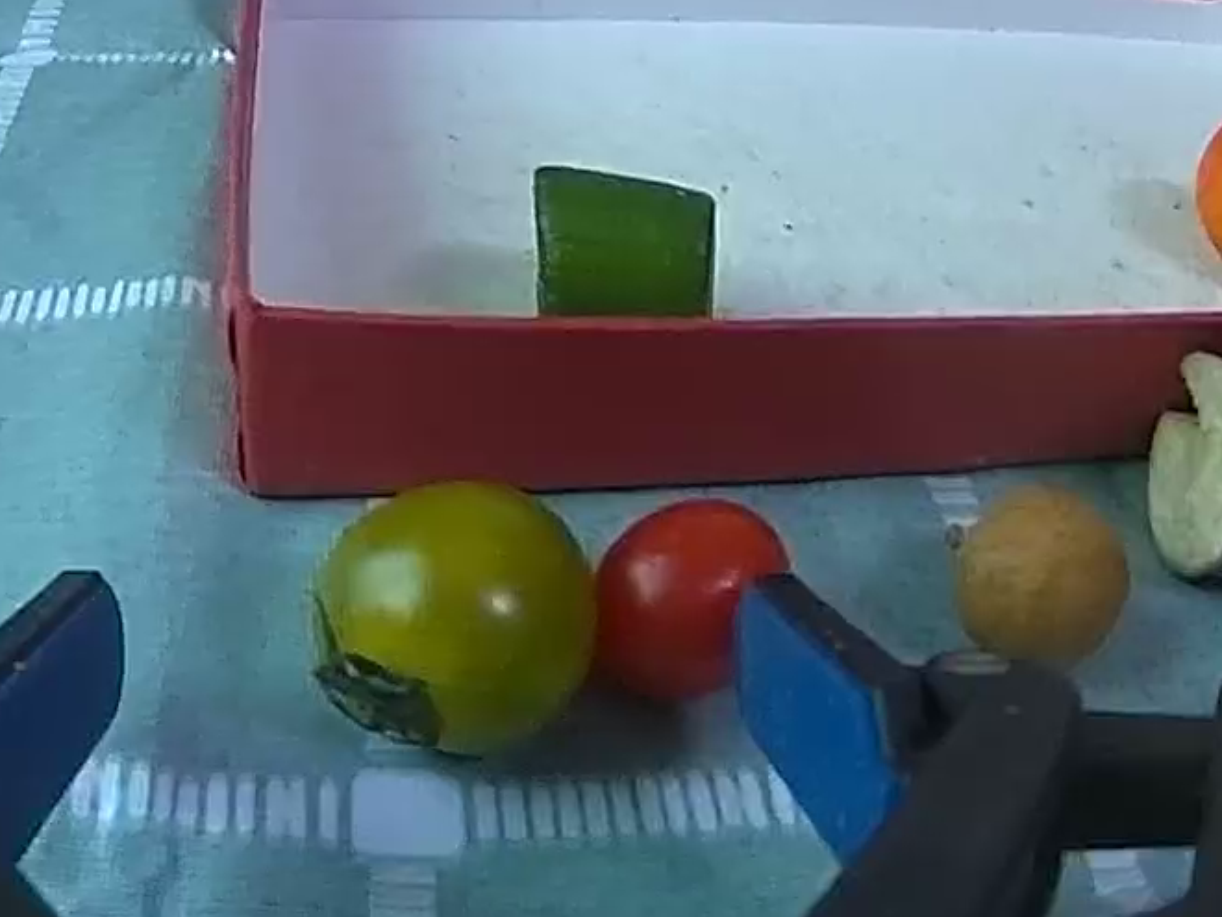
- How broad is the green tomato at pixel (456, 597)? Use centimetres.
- around 3.3 centimetres
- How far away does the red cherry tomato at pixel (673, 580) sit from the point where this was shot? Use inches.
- around 6.6 inches
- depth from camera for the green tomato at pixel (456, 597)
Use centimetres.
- around 15.3 centimetres
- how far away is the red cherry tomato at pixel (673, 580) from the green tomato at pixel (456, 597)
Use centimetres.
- around 3.1 centimetres
